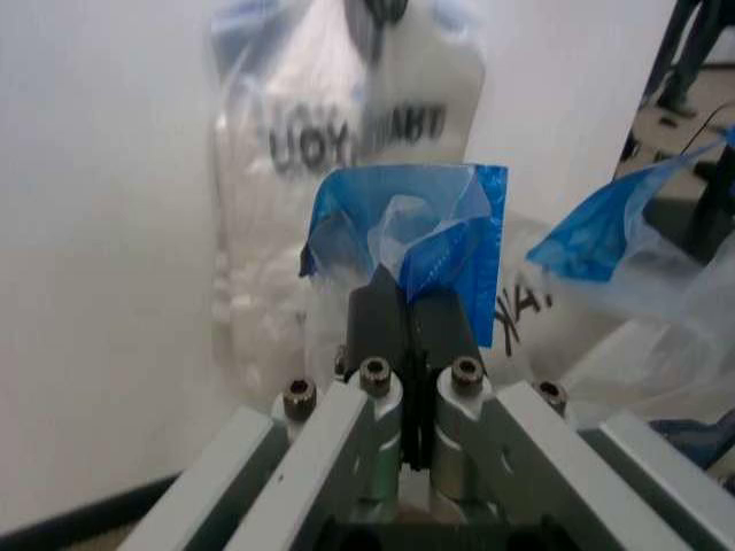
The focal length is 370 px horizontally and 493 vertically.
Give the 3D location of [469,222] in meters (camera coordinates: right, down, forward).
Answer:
(0.036, -0.015, 0.130)

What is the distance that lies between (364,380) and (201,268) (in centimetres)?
39.8

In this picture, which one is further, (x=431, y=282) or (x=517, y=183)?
(x=517, y=183)

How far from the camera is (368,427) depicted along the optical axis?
82 millimetres

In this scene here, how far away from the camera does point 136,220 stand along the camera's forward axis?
387mm

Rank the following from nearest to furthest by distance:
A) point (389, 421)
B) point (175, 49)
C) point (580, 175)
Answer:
point (389, 421)
point (175, 49)
point (580, 175)

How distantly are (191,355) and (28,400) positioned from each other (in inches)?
6.91

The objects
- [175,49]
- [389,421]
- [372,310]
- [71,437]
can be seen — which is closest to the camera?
[389,421]

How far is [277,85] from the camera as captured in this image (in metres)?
0.356

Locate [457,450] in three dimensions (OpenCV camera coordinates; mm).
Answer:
(22, 31, 90)

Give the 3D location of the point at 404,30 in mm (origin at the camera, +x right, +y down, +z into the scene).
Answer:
(40, -197, 392)

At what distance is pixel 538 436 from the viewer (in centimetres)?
6.7

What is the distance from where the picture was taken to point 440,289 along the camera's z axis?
12.5 centimetres

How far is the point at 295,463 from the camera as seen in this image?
0.222ft

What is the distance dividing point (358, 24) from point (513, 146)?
294 mm

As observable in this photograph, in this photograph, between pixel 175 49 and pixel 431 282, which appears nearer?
pixel 431 282

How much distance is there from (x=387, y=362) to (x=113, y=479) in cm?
58.8

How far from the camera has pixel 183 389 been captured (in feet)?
1.628

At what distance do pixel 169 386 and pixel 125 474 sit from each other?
0.135 m

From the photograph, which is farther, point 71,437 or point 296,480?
point 71,437

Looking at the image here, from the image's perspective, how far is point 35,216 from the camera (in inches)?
13.82

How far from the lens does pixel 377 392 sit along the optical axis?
0.089 m

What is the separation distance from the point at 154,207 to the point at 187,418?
246mm
